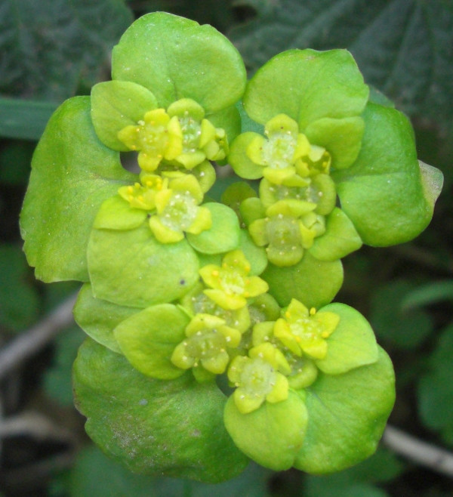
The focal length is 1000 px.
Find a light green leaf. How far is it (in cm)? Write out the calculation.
Location: (67, 192)
Opposite edges: (50, 281), (85, 97)
Apparent span = sqrt((85 - 50)**2 + (281 - 97)**2) = 187 px
Physical span ~ 1.4 cm
Distance = focal length * physical span / apparent span = 1000 * 1.4 / 187 = 7.5 cm
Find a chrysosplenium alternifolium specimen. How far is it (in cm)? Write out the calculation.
Location: (232, 262)
Opposite edges: (206, 28), (240, 470)
Apparent span = sqrt((240 - 206)**2 + (470 - 28)**2) = 443 px
Physical span ~ 3.2 cm
Distance = focal length * physical span / apparent span = 1000 * 3.2 / 443 = 7.2 cm
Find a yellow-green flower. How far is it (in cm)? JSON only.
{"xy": [288, 230], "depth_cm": 7.1}
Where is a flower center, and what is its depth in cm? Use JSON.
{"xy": [206, 344], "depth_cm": 7.0}
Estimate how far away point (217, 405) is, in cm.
7.5
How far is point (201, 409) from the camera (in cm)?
7.4
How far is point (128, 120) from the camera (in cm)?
7.3
